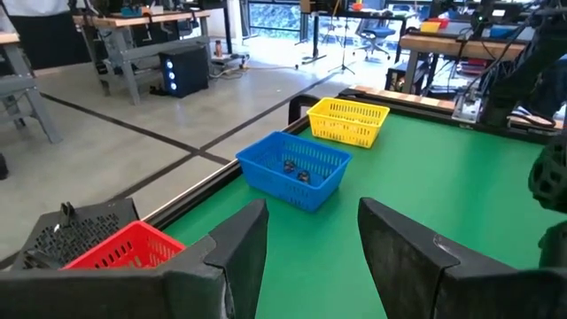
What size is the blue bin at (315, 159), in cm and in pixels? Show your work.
Real size ≈ 16.6 cm
Edges: (248, 147), (337, 186)
Size in the image = √((337 − 248)² + (186 − 147)²) = 97 px
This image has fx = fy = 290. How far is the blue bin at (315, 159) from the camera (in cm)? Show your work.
Depth = focal length × real size ÷ size in the image = 290 × 16.6 ÷ 97 = 49.6 cm
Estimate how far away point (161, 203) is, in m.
1.616
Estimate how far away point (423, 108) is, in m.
0.736
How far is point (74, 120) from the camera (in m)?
2.635
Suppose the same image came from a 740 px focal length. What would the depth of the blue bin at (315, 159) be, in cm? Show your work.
Depth = focal length × real size ÷ size in the image = 740 × 16.6 ÷ 97 = 126.6 cm
